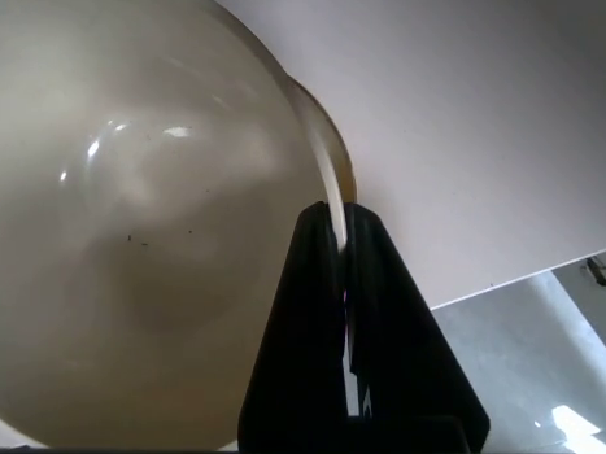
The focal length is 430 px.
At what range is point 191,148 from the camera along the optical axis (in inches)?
6.83

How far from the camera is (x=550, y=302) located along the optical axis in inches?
20.21

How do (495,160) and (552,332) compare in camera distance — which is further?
(552,332)

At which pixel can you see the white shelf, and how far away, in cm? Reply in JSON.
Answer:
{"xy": [515, 151], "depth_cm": 18.7}

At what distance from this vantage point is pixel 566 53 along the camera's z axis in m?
0.184

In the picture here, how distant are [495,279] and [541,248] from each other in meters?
0.023

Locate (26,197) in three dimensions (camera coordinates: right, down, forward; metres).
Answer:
(-0.112, -0.012, 0.174)

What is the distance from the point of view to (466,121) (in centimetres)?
19.4

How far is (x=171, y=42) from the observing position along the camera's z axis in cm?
14.6

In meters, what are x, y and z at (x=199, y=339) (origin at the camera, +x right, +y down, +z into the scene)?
(-0.043, 0.047, 0.178)

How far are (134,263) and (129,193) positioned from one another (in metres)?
0.030

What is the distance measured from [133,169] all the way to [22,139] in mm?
41

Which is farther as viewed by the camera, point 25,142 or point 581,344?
point 581,344

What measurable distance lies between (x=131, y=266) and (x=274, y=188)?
7.3 cm

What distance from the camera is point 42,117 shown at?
0.164 meters

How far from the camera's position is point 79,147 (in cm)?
17.5

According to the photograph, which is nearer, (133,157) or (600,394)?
(133,157)

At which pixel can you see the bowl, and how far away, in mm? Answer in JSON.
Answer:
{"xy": [87, 227], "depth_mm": 183}

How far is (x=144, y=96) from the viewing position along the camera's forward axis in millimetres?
166
